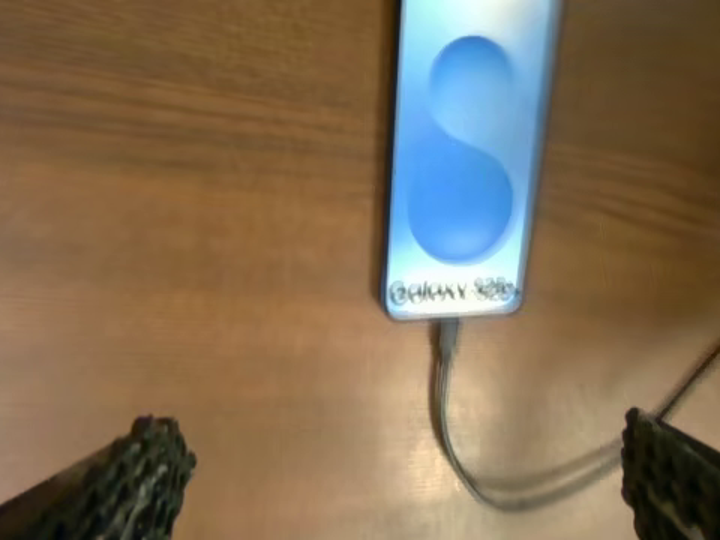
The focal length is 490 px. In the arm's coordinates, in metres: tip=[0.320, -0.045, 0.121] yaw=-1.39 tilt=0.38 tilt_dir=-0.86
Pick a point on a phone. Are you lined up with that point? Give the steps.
Phone: at (476, 44)
Spot straight below the gripper: (307, 267)
Offset right in the image ≈ 0.075 m
Offset up in the image ≈ 0.096 m
Image right, in the arm's axes = (cos(yaw), sin(yaw)) = (cos(-1.39), sin(-1.39)) = (0.180, -0.984)
Image up, in the arm's axes = (-sin(yaw), cos(yaw)) = (0.984, 0.180)
Move = offset right * image right + offset up * image up = 0.075 * (0.180, -0.984) + 0.096 * (0.984, 0.180) = (0.108, -0.057) m
Goal = tip + move = (0.320, -0.045) + (0.108, -0.057) = (0.428, -0.102) m
Length of the move = sqrt(0.108^2 + (-0.057)^2) = 0.122 m
Lined up (within 0.02 m)? 0.122 >= 0.02, so no
